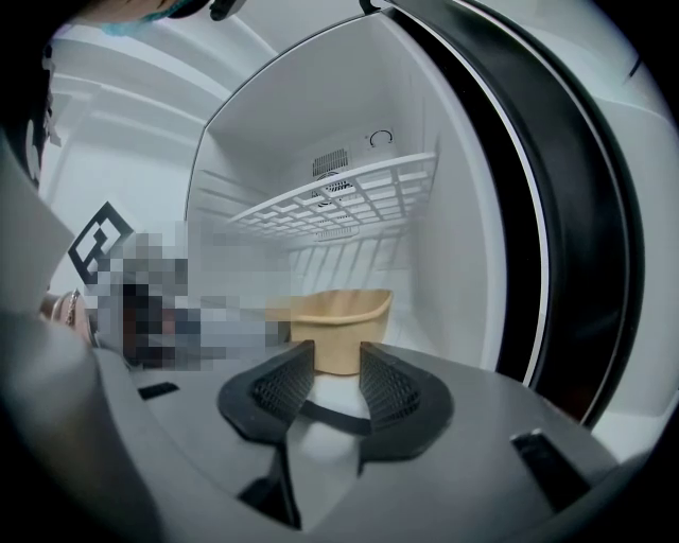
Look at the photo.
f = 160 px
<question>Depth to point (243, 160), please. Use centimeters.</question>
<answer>The camera is 30.4 cm from point (243, 160).</answer>
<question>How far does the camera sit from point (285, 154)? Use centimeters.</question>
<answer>Approximately 35.2 cm.</answer>
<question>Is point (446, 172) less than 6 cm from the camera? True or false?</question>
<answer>False.</answer>
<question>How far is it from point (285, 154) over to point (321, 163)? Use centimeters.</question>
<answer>Somewhere around 11.2 cm.</answer>
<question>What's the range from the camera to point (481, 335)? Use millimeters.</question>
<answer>62 mm, roughly.</answer>
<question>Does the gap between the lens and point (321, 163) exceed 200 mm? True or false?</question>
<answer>True.</answer>
